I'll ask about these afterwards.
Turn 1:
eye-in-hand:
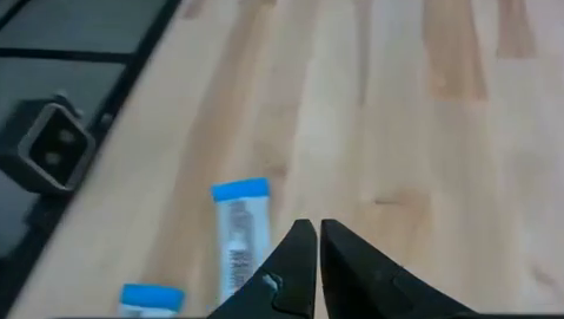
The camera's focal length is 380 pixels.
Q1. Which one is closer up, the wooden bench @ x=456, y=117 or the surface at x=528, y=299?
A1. the surface at x=528, y=299

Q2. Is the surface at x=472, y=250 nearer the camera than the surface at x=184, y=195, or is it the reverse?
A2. the surface at x=472, y=250

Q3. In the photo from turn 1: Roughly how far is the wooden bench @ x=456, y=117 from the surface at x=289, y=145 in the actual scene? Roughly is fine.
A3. 118 mm

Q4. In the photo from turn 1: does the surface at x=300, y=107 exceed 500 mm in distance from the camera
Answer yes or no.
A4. no

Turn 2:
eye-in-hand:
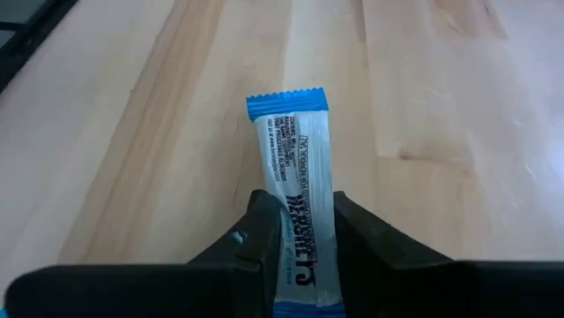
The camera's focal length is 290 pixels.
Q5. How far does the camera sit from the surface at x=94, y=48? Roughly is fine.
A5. 161 mm

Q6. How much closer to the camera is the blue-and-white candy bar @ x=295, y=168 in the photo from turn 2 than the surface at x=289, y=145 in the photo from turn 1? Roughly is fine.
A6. 174 mm

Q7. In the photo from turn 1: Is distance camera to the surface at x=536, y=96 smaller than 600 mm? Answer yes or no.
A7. yes

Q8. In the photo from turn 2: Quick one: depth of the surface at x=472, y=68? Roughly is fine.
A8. 158 mm

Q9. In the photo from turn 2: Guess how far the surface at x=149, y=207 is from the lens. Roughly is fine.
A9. 113 mm

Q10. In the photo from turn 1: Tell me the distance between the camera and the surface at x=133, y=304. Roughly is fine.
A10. 201 mm

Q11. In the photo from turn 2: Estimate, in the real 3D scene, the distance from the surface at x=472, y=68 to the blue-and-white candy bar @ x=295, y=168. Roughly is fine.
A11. 133 mm

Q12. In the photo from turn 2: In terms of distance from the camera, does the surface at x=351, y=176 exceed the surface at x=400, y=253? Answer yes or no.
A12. yes

